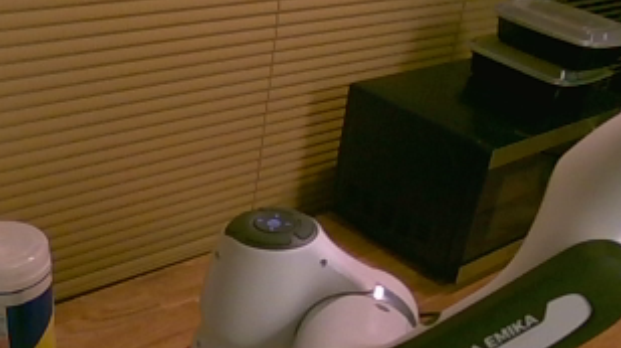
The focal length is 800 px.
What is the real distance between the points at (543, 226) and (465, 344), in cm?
9.1
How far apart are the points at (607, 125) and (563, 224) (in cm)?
8.1
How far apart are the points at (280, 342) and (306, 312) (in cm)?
3.1
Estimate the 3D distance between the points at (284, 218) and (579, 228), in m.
0.218
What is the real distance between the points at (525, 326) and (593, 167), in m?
0.110
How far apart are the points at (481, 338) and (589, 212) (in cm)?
10.1
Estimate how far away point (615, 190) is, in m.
0.490
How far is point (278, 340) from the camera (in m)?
0.630
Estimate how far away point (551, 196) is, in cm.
52.2
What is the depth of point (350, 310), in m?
0.598
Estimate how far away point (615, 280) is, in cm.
48.1
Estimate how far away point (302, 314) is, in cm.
62.8
